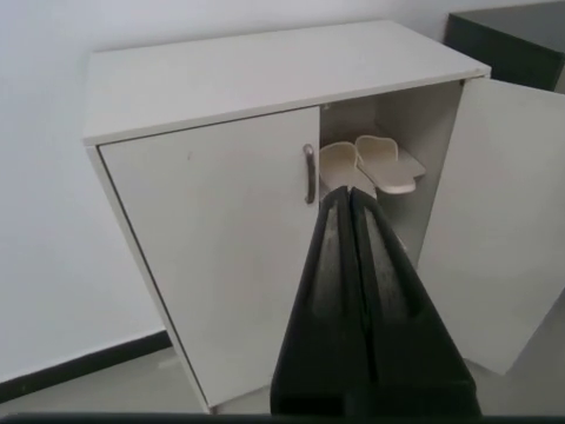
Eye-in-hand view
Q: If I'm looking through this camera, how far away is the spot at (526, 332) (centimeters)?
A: It's roughly 73.0 cm from the lens.
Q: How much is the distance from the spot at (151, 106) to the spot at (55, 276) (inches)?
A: That's roughly 23.3 in.
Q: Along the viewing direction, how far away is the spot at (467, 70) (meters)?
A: 0.518 m.
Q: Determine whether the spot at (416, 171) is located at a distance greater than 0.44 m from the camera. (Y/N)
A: Y
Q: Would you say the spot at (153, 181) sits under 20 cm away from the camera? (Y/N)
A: N
